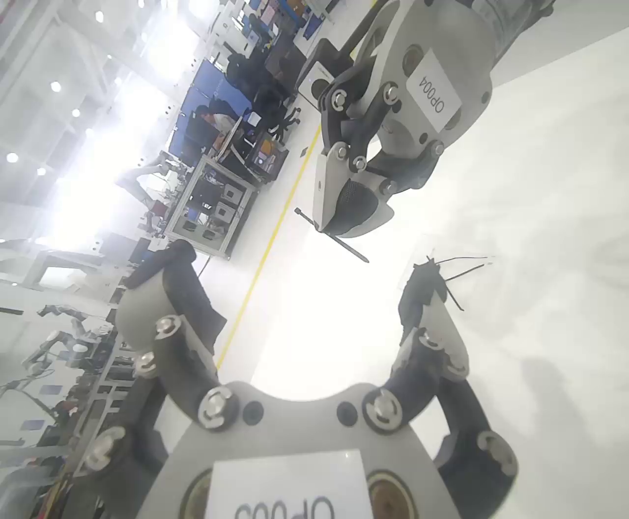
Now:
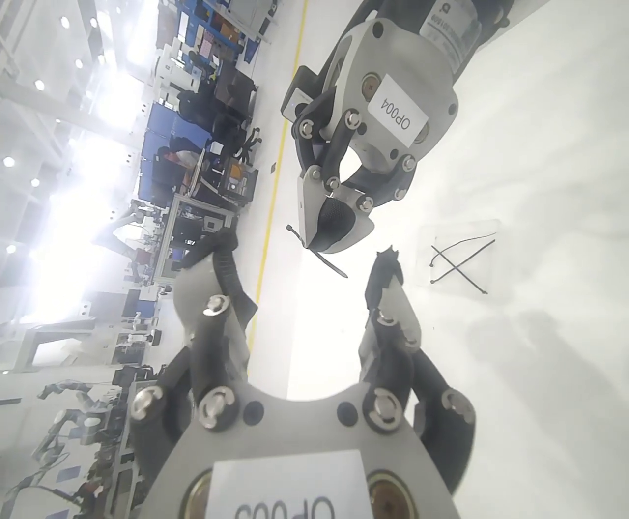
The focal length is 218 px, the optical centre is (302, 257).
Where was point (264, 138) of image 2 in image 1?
[302, 120]
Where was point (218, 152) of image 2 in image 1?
[254, 124]
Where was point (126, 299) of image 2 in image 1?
[136, 245]
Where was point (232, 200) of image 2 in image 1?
[256, 175]
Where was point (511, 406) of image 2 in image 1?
hidden
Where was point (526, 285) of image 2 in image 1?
[504, 313]
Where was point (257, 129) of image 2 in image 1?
[298, 110]
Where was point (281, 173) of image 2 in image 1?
[310, 159]
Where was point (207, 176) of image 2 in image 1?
[238, 145]
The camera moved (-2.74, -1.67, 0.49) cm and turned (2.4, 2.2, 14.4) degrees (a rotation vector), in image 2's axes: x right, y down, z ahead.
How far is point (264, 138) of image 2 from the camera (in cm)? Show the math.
Match in image 1: (302, 120)
Lens distortion: small
Corrected for the turn = (302, 120) rotated by (-2.4, -2.2, -14.4) degrees = (262, 137)
Disparity in x = 262 − 264 = -2 px, too small to triangulate
Depth ≈ 313.7 cm
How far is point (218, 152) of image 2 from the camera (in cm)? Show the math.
Match in image 1: (254, 124)
Lens distortion: small
Corrected for the turn = (254, 124) rotated by (-2.4, -2.2, -14.4) degrees = (216, 151)
Disparity in x = 216 − 218 = -2 px, too small to triangulate
Depth ≈ 355.9 cm
